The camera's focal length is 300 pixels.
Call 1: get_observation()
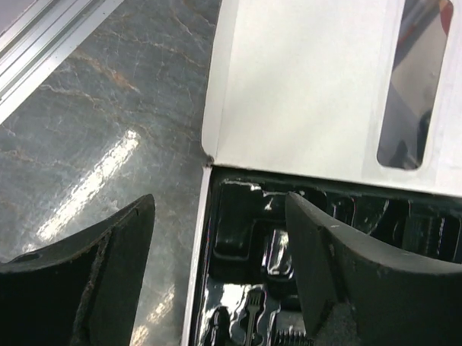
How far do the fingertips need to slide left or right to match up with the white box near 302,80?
right: 0.069 m
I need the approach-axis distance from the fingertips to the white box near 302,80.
about 0.132 m
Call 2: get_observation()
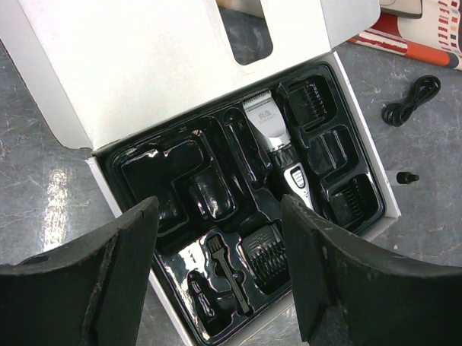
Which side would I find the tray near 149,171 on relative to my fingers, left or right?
left
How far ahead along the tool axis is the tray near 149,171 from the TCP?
about 0.098 m
